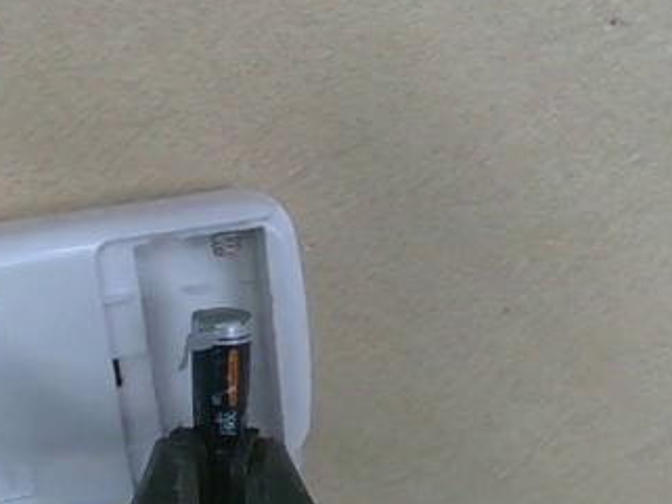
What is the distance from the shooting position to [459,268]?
18.1cm

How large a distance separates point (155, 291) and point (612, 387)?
10.2 cm

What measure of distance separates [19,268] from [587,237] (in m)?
0.110

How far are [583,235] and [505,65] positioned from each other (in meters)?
0.039

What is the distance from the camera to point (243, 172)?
0.163 metres

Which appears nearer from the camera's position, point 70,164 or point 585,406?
point 70,164

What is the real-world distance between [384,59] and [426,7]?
0.038ft

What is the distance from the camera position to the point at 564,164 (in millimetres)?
180

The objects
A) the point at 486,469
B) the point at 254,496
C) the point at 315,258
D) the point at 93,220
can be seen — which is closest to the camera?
the point at 254,496

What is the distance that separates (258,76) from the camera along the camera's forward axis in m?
0.159

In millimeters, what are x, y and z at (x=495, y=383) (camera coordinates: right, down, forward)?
(32, 27, 192)

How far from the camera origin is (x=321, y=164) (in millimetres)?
167

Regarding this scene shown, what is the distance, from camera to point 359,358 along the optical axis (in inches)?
7.13

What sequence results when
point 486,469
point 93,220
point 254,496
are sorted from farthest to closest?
point 486,469, point 93,220, point 254,496

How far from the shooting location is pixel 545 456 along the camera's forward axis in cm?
20.1

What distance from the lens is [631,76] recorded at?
179mm

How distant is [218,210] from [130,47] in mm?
31

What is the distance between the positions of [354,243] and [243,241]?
0.024 metres

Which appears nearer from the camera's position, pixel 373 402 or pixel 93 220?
pixel 93 220

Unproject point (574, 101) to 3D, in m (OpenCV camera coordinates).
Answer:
(0.044, -0.028, 0.177)

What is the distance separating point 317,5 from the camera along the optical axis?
0.518ft

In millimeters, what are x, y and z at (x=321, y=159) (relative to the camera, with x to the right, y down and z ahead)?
(-3, -17, 167)

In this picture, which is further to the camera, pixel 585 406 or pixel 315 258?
pixel 585 406
